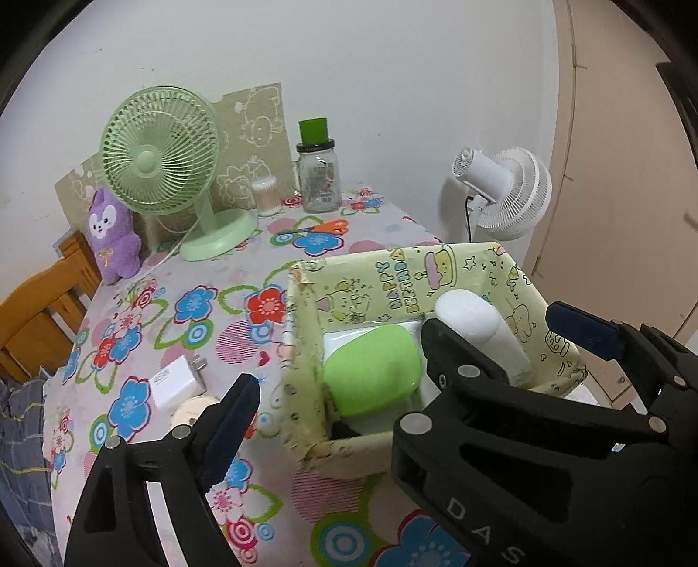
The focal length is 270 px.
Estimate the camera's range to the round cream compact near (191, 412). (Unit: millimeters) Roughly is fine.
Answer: Approximately 218 mm.
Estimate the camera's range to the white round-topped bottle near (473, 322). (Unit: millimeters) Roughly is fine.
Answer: 188 mm or so.
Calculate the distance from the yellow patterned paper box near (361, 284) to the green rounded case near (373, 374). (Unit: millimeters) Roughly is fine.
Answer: 78 mm or so.
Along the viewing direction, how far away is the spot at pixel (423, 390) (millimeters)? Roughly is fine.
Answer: The depth is 192 mm.
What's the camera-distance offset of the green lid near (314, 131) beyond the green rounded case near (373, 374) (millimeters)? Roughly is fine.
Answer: Roughly 194 mm.
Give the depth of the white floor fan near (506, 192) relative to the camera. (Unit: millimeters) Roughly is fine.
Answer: Roughly 584 mm.
